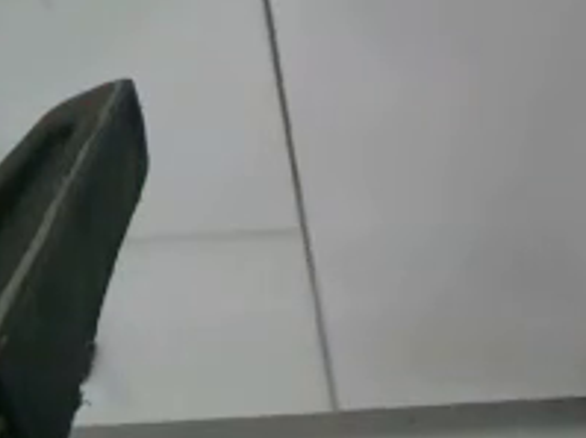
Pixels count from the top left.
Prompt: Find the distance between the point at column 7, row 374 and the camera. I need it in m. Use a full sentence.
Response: The range from the camera to the point at column 7, row 374 is 0.092 m.

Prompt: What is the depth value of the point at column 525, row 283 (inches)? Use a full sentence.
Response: The estimated depth of the point at column 525, row 283 from the camera is 21.5 in.

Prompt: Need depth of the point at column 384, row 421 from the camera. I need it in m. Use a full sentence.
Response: In camera coordinates, the point at column 384, row 421 has a depth of 0.779 m.

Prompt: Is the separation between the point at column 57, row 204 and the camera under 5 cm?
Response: no

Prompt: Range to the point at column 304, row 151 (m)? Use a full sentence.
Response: The point at column 304, row 151 is at a depth of 0.452 m.

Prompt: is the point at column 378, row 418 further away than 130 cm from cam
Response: no

